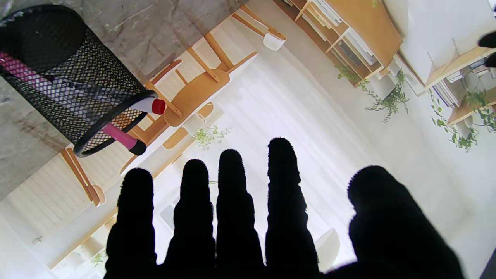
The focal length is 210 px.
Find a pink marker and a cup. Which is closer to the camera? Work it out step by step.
Pink marker: at (117, 135), depth ≈ 22.1 cm
Cup: at (73, 78), depth ≈ 18.0 cm
Depths: 18.0 < 22.1
Closer: cup
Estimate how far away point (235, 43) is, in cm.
50.5
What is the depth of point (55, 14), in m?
0.163
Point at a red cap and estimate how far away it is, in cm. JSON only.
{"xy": [159, 107], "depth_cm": 19.0}
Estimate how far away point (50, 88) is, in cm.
17.3
